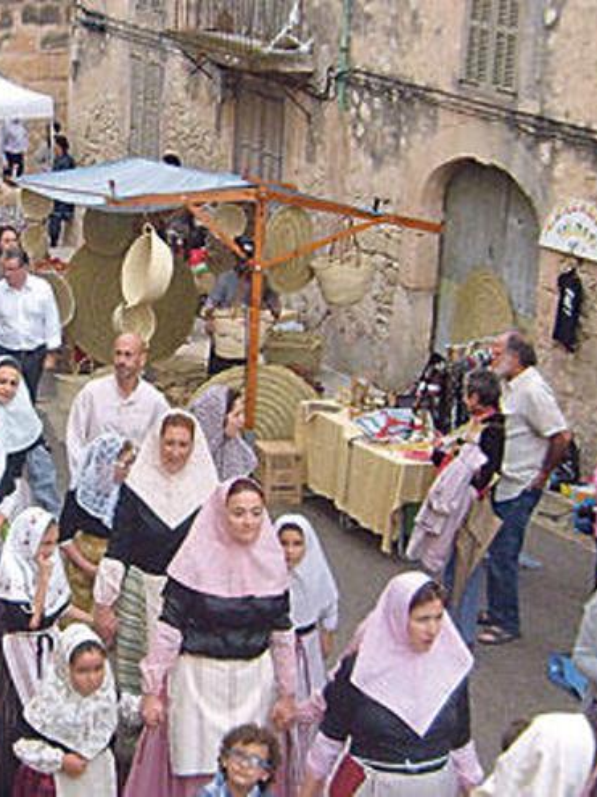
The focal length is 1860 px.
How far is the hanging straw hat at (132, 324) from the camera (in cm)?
1364.8
